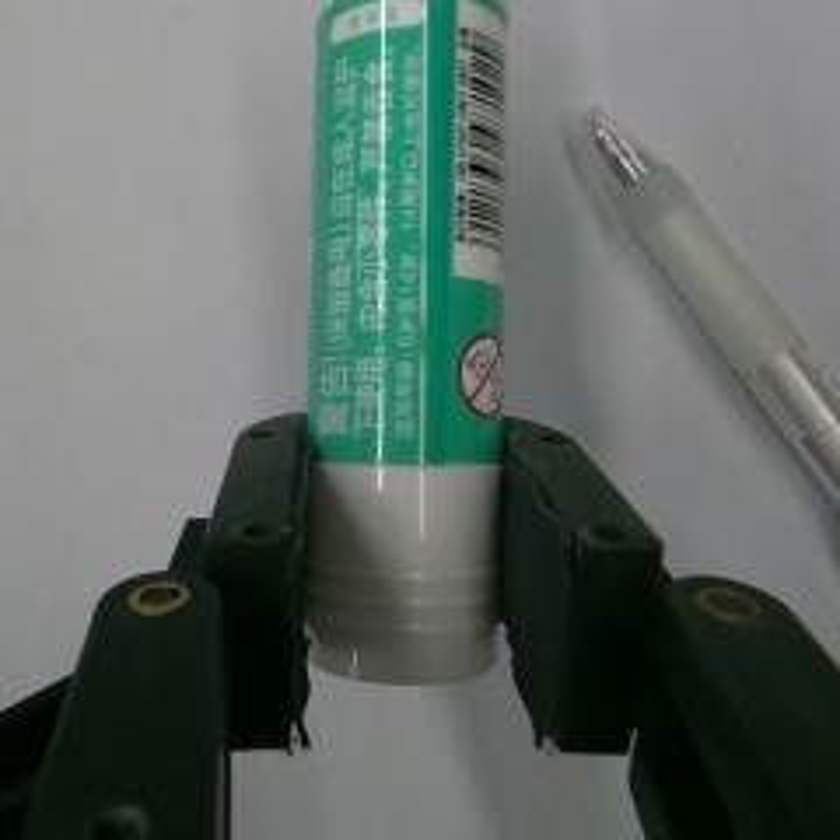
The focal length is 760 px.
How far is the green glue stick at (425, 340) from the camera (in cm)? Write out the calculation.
Real size ≈ 2.2 cm
Edges: (313, 339), (499, 342)
Apparent size = √((499 − 313)² + (342 − 339)²) = 186 px
Depth = focal length × real size ÷ apparent size = 760 × 2.2 ÷ 186 = 9.0 cm
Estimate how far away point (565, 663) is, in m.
0.074
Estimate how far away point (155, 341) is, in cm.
14.6
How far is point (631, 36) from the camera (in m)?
0.136
